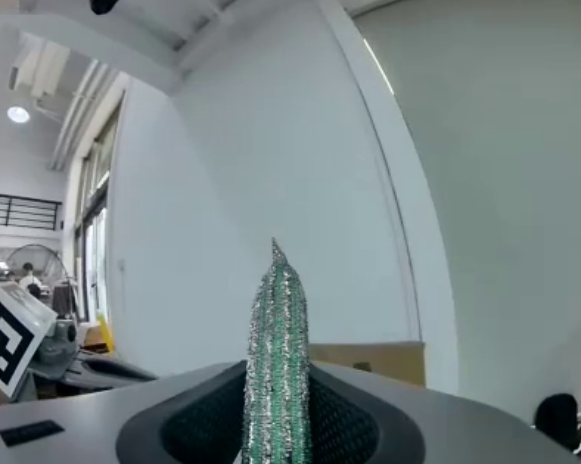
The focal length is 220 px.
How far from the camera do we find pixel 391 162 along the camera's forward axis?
0.65 m

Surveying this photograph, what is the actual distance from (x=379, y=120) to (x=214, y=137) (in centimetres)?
80.6

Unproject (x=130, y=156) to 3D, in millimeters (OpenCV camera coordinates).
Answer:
(-1353, -663, 1614)

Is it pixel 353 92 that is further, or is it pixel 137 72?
pixel 137 72

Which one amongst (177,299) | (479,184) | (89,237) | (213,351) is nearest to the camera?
(479,184)

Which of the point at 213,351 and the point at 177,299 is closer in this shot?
the point at 213,351

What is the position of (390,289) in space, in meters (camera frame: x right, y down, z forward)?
(0.296, 0.167, 0.618)

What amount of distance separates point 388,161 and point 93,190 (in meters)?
4.34

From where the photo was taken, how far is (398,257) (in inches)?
24.47

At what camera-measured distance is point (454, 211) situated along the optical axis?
71.4cm

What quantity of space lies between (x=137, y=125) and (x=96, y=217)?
81.30 inches

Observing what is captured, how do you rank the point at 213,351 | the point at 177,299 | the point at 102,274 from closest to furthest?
the point at 213,351 → the point at 177,299 → the point at 102,274

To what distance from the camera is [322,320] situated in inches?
27.54

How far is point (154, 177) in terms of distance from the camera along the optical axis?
1.35m

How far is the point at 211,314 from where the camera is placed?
94.1 cm

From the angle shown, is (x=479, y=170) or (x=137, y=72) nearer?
(x=479, y=170)

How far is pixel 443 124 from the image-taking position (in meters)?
0.76

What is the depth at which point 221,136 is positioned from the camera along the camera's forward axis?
1.06 meters

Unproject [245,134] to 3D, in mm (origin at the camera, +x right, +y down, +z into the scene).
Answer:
(-205, -454, 986)

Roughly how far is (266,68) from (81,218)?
4.09m

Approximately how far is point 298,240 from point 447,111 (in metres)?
0.81

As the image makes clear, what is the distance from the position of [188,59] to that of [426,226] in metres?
1.70

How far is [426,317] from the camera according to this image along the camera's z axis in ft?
1.74
